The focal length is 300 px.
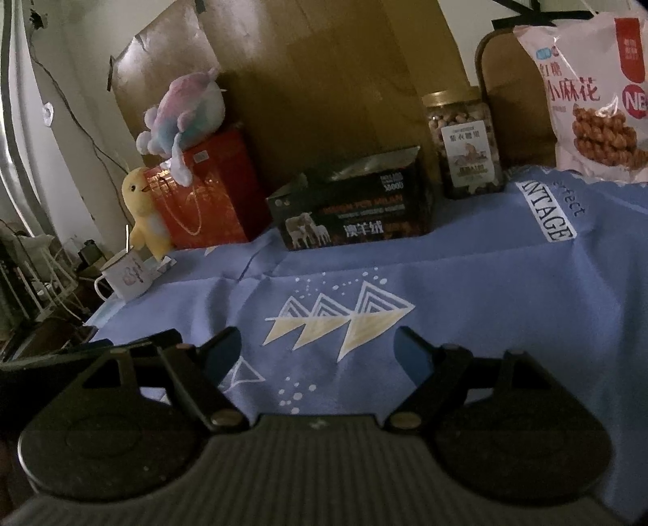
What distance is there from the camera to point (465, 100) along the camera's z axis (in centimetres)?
31.8

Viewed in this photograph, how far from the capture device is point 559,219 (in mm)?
237

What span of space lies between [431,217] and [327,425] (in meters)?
0.34

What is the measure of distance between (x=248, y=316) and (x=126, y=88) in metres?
0.67

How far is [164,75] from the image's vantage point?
0.50 meters

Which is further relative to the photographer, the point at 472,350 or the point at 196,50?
the point at 196,50

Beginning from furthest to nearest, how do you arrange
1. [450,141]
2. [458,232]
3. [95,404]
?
[450,141], [458,232], [95,404]

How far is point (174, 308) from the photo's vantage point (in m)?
0.39

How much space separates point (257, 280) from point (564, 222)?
0.36 m

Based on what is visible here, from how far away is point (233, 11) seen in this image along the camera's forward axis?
1.288 feet

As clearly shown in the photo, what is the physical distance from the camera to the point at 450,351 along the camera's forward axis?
86 mm

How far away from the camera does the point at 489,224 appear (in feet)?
0.95

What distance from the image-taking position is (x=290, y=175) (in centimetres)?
56.1

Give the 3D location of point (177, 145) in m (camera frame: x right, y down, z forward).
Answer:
(-0.223, -0.185, 0.427)

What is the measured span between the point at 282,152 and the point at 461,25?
0.39 metres

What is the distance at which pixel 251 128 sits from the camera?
52.9cm

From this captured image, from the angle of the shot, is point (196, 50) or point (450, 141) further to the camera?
point (196, 50)

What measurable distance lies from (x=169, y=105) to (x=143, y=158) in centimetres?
32.6

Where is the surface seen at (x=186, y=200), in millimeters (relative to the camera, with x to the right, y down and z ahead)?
(-238, -109, 516)

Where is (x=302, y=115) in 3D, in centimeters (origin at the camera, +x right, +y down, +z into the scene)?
(-2.3, -25.0, 48.5)

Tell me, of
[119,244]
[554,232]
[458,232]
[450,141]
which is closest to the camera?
[554,232]

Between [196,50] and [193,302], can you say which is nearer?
[193,302]

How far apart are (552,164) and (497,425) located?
19.25 inches
